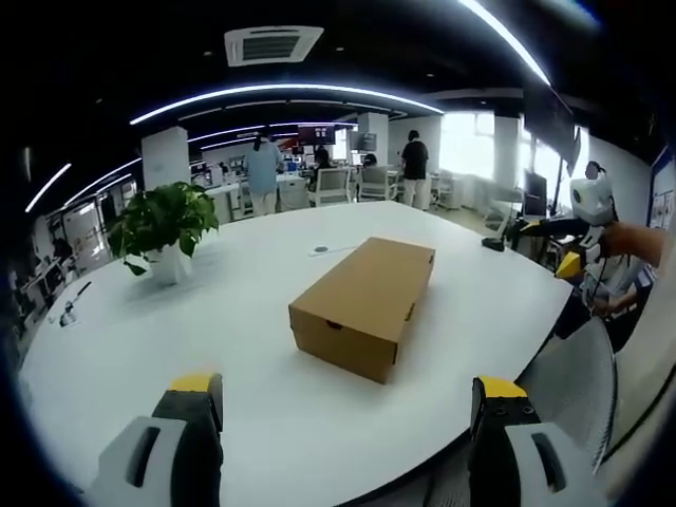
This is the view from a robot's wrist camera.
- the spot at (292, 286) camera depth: 50.8 cm.
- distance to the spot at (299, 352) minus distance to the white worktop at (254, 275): -21.9 cm.
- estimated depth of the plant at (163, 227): 40.4 cm.
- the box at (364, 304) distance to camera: 29.8 cm.
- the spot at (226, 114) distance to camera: 383.7 cm.
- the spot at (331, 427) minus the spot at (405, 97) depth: -328.3 cm.
